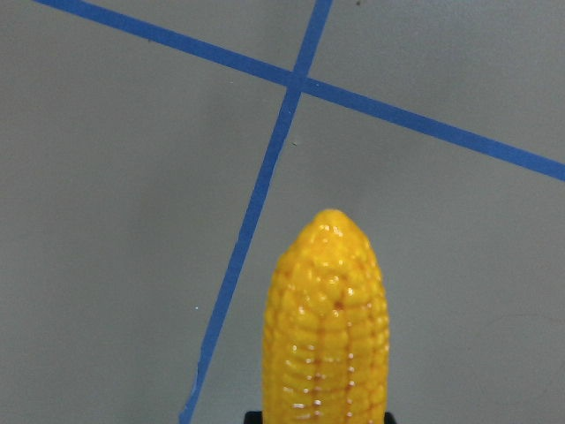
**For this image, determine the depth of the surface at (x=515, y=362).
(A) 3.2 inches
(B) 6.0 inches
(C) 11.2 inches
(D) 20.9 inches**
C

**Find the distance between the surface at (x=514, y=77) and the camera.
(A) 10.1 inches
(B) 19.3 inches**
A

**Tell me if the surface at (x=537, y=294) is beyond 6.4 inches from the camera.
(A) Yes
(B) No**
A

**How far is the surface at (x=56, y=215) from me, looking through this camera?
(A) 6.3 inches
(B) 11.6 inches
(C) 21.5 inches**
B

